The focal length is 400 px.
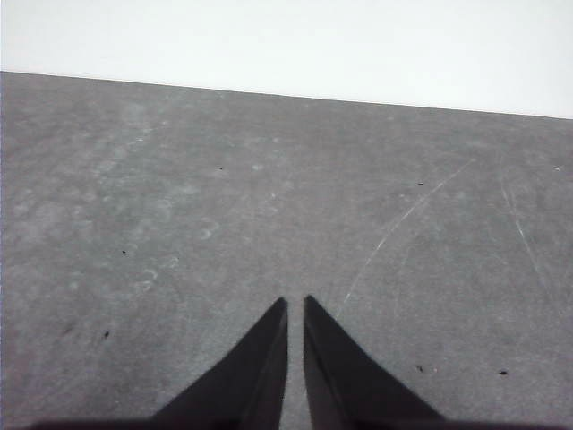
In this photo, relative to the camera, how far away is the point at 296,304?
0.949 feet

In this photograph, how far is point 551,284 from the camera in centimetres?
33.1

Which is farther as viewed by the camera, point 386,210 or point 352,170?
point 352,170

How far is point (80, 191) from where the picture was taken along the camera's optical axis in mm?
391

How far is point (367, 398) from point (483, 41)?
0.698 m

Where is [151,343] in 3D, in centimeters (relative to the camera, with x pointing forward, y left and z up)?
(25.1, 8.8, -8.0)

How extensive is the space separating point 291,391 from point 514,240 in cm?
26.7

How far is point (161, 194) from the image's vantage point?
0.398 meters

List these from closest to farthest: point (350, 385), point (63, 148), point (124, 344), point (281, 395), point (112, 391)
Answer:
1. point (350, 385)
2. point (281, 395)
3. point (112, 391)
4. point (124, 344)
5. point (63, 148)

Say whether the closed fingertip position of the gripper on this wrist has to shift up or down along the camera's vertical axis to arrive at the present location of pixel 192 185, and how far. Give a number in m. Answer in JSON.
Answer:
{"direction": "up", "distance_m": 0.059}

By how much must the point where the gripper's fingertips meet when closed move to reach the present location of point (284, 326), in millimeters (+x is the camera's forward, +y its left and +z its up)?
(-19, 3, 0)

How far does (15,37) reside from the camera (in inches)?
25.92

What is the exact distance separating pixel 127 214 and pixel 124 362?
161 millimetres

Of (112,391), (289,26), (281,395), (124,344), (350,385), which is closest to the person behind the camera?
(350,385)

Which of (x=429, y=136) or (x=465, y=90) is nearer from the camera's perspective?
(x=429, y=136)

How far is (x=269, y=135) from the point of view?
0.544 meters

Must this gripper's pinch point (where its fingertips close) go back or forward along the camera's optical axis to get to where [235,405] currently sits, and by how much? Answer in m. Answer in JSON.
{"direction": "back", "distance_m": 0.053}

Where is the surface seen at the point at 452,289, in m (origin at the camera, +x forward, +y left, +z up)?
(0.316, -0.124, -0.059)

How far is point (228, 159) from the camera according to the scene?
0.476 m

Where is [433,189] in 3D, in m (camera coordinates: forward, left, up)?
(0.454, -0.157, 0.027)

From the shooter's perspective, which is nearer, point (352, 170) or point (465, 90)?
point (352, 170)

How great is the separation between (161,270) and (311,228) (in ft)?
0.443

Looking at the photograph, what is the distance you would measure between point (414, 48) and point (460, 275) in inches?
17.59

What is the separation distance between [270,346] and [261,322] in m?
0.014

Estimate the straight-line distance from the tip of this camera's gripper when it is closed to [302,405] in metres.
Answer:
0.128

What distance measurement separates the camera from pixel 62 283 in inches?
11.29

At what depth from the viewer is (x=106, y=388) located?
0.224 m
